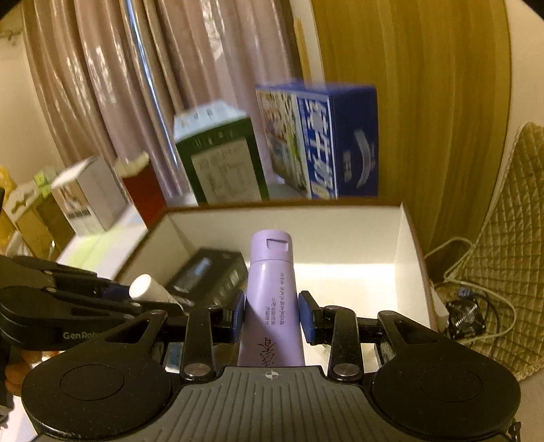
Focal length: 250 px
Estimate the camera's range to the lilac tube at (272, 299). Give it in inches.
The camera is 5.0 in from the lilac tube at (272, 299).
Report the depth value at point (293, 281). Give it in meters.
It's 0.140 m away.
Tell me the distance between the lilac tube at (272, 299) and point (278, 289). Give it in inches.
approx 0.3 in
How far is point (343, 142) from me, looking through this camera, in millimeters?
About 339 mm.
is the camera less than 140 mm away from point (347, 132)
no
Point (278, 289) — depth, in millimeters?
I'd say 131 mm.
